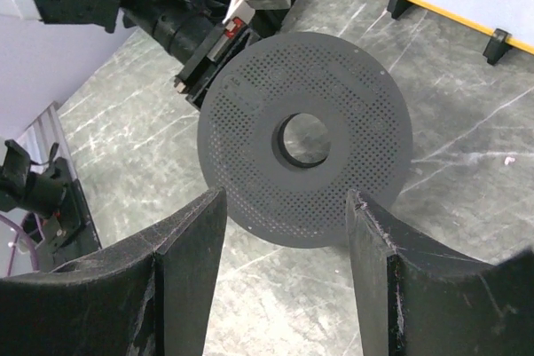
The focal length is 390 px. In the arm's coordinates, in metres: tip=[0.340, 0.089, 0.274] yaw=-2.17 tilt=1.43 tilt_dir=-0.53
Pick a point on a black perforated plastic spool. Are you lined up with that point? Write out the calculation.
Black perforated plastic spool: pixel (303, 73)
Where the gripper would land, going straight down: (419, 301)
Gap right in the picture ≈ -0.046 m
Gap up in the picture ≈ 0.172 m
Picture right, in the arm's axes = (cos(yaw), sin(yaw)) = (cos(-2.17), sin(-2.17)) = (-0.564, -0.826)
Picture up, in the arm's axes = (-sin(yaw), cos(yaw)) = (0.826, -0.564)
Move = gap right × picture right + gap up × picture up = -0.046 × (-0.564, -0.826) + 0.172 × (0.826, -0.564) = (0.168, -0.059) m
Goal = tip + move = (0.340, 0.089) + (0.168, -0.059) = (0.508, 0.030) m
Distance to move = √(0.168² + (-0.059)²) = 0.178 m
Lined up (within 0.02 m)? 0.178 ≥ 0.02, so no
